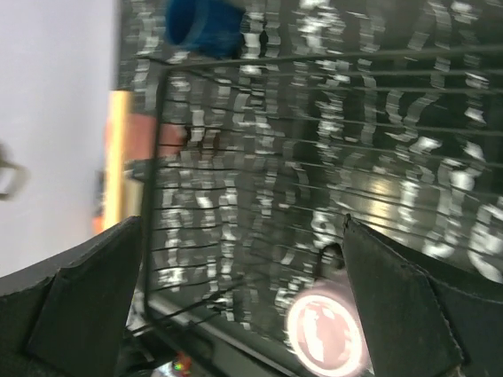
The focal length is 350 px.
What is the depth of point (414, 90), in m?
0.36
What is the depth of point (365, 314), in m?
0.12
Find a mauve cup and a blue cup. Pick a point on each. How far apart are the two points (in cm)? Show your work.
Mauve cup: at (325, 332), depth ≈ 30.6 cm
Blue cup: at (202, 21), depth ≈ 45.3 cm
Gap in the image plane ≈ 36.6 cm
Depth gap = 45.3 - 30.6 = 14.7 cm
Total distance = √(gap in the image plane² + depth gap²) = √(36.6² + 14.7²) = 39.4 cm
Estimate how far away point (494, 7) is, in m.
0.31
